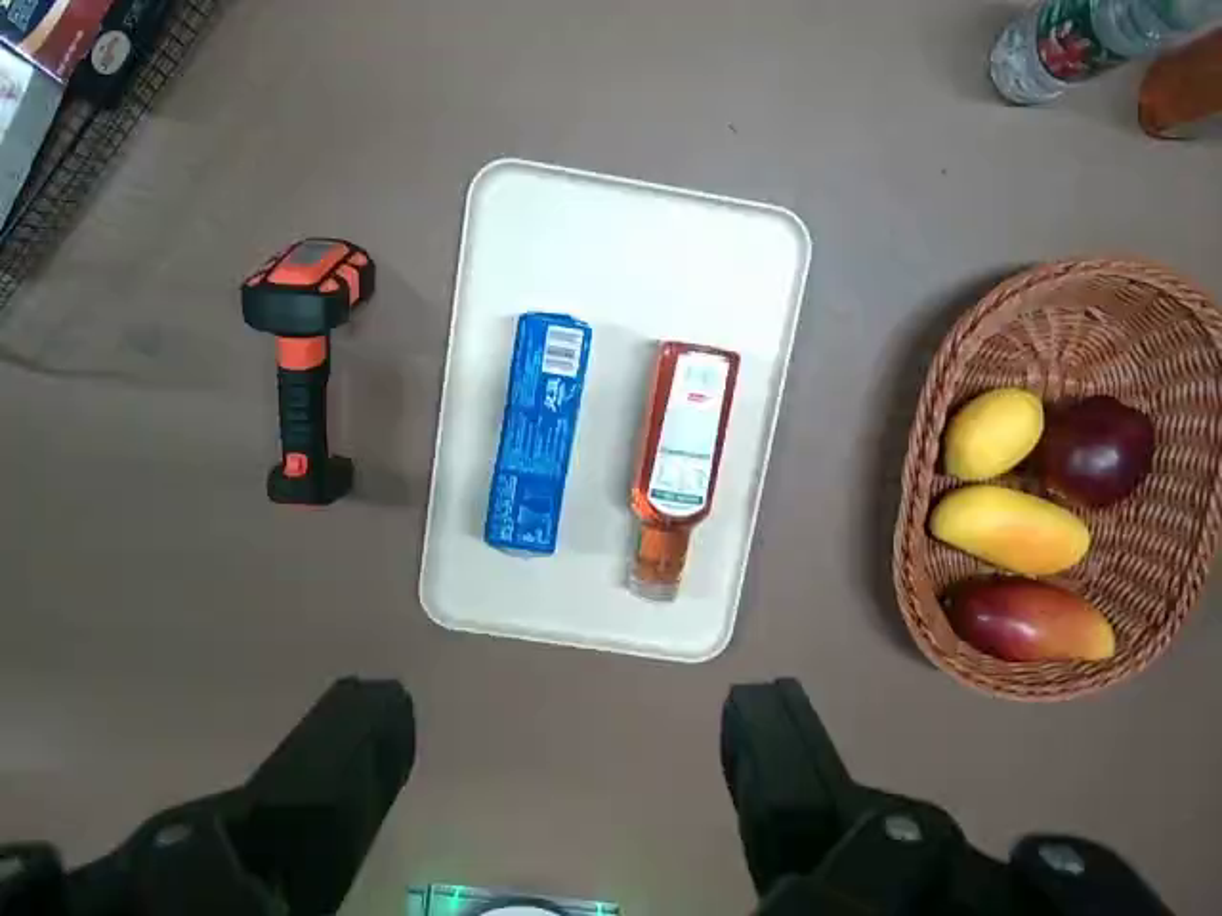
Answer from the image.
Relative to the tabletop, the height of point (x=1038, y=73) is 37 mm.
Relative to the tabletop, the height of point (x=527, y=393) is 56 mm.
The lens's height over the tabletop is 589 mm.
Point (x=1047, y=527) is 50 mm above the tabletop.
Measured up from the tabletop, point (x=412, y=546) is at 0 mm.
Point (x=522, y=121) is 0 mm above the tabletop.
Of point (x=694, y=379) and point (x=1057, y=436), point (x=694, y=379) is higher.
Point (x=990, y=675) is 52 mm above the tabletop.
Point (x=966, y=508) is 43 mm above the tabletop.
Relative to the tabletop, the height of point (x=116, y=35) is 33 mm.
